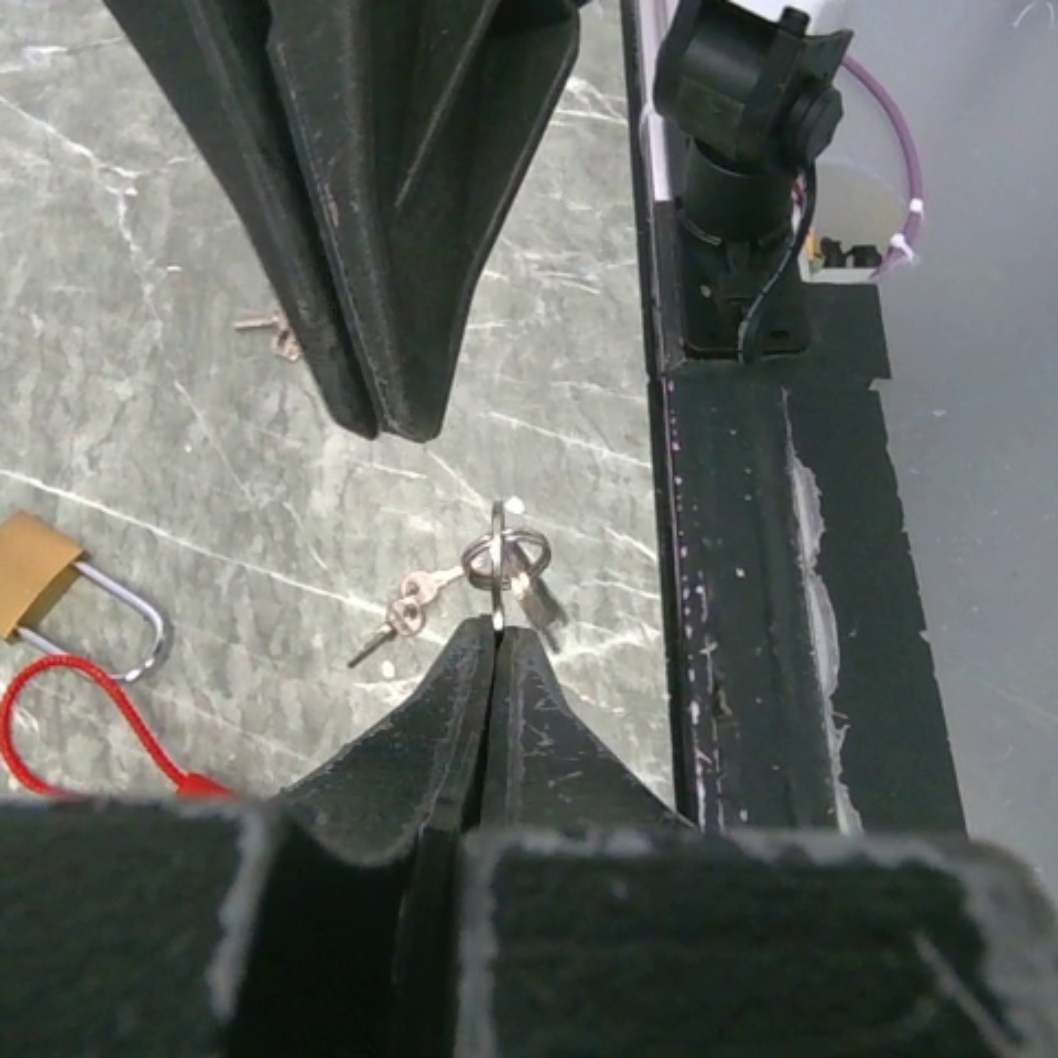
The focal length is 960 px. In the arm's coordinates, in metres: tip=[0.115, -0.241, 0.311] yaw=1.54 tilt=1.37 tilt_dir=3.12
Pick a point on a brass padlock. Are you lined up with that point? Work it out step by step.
Brass padlock: pixel (18, 578)
Where the gripper would land if it went straight down: (558, 892)
Offset right in the image ≈ -0.268 m
Offset up in the image ≈ 0.141 m
Image right, in the arm's axes = (cos(yaw), sin(yaw)) = (cos(1.54), sin(1.54)) = (0.031, 1.000)
Image up, in the arm's axes = (-sin(yaw), cos(yaw)) = (-1.000, 0.031)
Move = offset right × image right + offset up × image up = -0.268 × (0.031, 1.000) + 0.141 × (-1.000, 0.031) = (-0.149, -0.264) m
New position = tip + move = (0.115, -0.241) + (-0.149, -0.264) = (-0.034, -0.505) m
Distance to move = √((-0.149)² + (-0.264)²) = 0.303 m
Lined up (within 0.02 m)? 0.303 ≥ 0.02, so no
